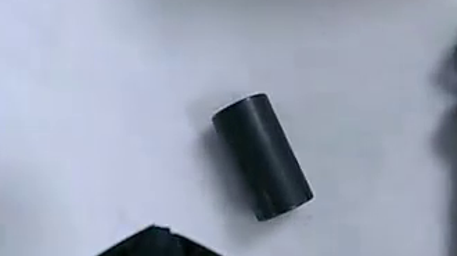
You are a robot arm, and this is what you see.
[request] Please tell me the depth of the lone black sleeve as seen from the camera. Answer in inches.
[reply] Somewhere near 7.1 inches.
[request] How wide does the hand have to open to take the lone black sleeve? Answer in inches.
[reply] It measures about 0.7 inches.
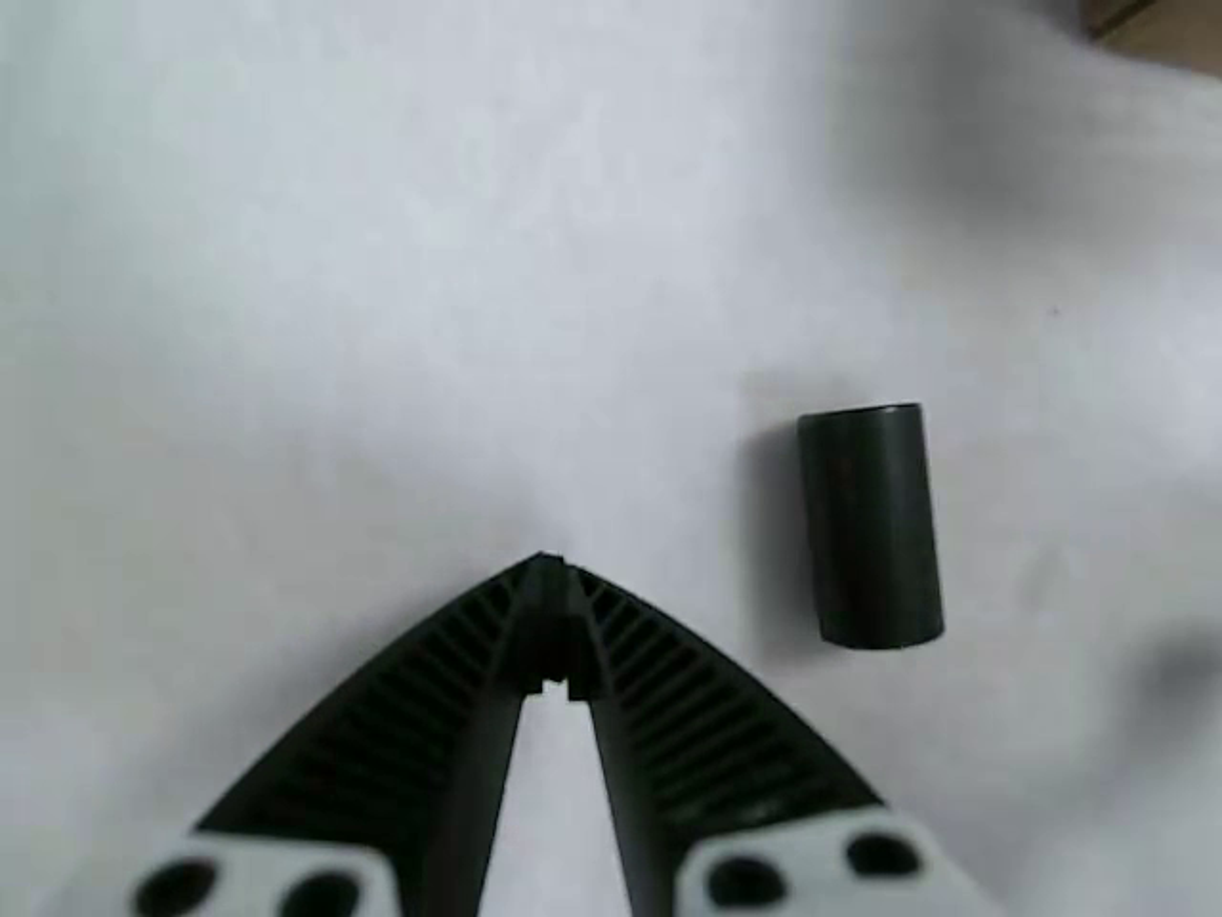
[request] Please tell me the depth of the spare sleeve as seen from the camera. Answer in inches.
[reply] Somewhere near 4.9 inches.
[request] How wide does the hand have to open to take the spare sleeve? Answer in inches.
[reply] It measures about 0.7 inches.
